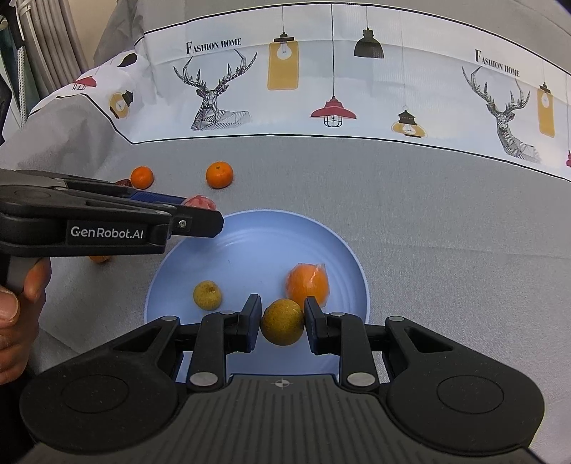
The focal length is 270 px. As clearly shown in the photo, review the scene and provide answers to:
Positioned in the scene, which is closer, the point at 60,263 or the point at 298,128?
the point at 60,263

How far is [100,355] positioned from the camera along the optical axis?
0.187 ft

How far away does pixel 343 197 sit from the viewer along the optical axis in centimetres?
32.3

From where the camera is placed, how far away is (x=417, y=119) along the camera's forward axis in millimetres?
415

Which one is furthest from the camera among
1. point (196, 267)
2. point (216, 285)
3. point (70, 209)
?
point (196, 267)

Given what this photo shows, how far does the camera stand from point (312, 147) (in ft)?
1.307

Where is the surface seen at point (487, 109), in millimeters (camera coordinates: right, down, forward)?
(417, -265, 378)

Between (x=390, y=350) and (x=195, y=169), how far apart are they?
1.278ft

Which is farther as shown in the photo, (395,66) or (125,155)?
(125,155)

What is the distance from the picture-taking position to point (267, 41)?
0.435m

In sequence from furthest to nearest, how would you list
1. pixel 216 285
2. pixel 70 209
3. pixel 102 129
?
pixel 102 129 > pixel 216 285 > pixel 70 209

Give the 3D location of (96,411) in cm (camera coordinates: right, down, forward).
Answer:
(-4.0, 3.7, 3.7)

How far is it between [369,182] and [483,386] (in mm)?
319

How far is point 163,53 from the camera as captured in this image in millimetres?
463

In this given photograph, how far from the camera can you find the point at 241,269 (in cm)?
26.7

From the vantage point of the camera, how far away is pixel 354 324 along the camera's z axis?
0.298ft

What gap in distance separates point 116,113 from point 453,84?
691 millimetres

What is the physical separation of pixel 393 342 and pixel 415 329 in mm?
10

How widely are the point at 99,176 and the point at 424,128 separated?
616 millimetres

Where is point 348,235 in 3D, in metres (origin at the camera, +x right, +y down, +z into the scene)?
(0.071, -0.005, 0.286)

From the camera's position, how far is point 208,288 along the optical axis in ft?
0.766

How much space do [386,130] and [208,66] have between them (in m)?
0.398

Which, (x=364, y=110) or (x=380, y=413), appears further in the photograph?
(x=364, y=110)
